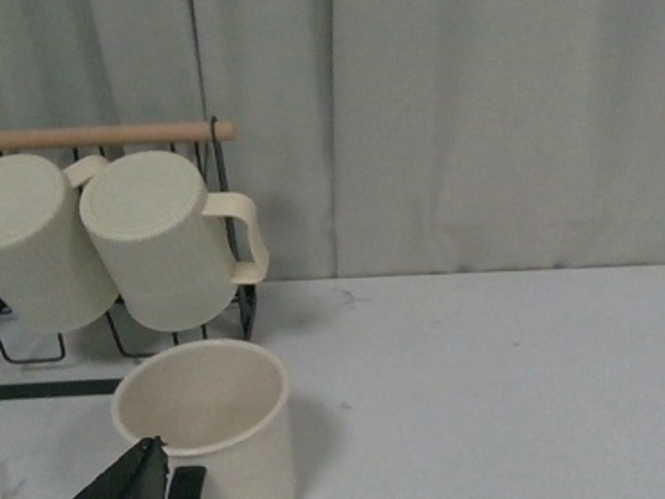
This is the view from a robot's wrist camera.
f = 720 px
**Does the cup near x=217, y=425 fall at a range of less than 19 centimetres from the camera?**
No

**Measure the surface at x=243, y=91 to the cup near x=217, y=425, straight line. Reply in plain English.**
The real-world distance between the surface at x=243, y=91 and the cup near x=217, y=425 is approximately 24.6 centimetres.

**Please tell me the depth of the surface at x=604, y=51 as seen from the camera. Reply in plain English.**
The surface at x=604, y=51 sits 52.4 centimetres from the camera.

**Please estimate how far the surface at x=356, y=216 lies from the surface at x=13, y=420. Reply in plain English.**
Between the surface at x=356, y=216 and the surface at x=13, y=420, the distance is 30.2 centimetres.

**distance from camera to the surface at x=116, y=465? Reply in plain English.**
The distance from the camera to the surface at x=116, y=465 comes out to 9.1 centimetres.

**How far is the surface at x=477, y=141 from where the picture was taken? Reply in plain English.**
Looking through the camera, the surface at x=477, y=141 is about 56.7 centimetres away.

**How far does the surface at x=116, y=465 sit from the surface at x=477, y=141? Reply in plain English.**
As the crow flies, the surface at x=477, y=141 to the surface at x=116, y=465 is 50.9 centimetres.

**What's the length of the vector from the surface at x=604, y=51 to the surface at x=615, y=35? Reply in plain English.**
Taking depth into account, the surface at x=604, y=51 and the surface at x=615, y=35 are 1.3 centimetres apart.

